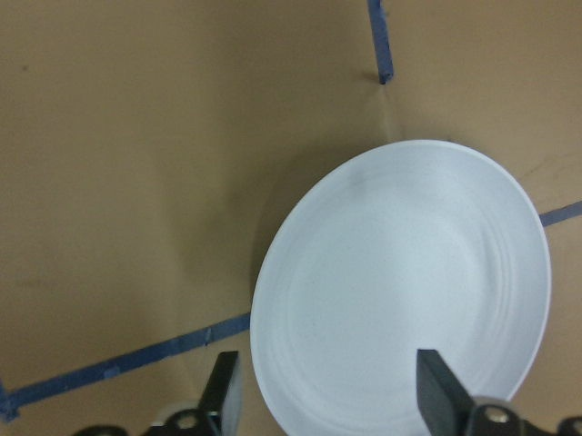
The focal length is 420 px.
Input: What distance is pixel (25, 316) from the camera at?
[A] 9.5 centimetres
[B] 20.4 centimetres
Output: [B] 20.4 centimetres
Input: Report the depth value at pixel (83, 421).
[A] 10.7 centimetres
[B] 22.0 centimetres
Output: [B] 22.0 centimetres
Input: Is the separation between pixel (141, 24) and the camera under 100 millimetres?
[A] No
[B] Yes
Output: [A] No
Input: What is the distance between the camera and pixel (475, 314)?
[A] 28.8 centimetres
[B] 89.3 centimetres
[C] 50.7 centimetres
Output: [A] 28.8 centimetres
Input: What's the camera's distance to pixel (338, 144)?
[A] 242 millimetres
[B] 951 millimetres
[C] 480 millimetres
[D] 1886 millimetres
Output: [A] 242 millimetres
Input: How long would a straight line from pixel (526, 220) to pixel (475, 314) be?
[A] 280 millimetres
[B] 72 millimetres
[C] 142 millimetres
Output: [B] 72 millimetres
